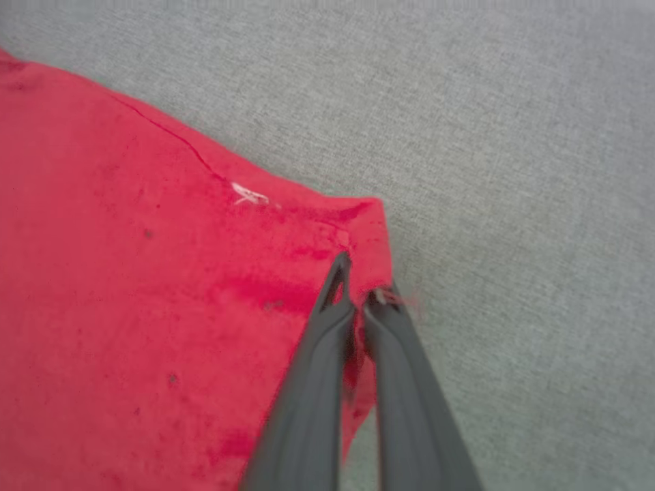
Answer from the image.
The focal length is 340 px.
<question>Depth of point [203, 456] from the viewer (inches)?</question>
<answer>around 5.2 inches</answer>
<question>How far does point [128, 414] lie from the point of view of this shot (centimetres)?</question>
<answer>around 13.5 centimetres</answer>
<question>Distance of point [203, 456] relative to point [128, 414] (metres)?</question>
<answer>around 0.034 metres</answer>
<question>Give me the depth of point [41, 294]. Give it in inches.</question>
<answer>around 5.7 inches</answer>
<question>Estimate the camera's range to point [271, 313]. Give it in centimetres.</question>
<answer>around 13.9 centimetres</answer>
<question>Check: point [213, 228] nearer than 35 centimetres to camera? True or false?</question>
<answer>true</answer>
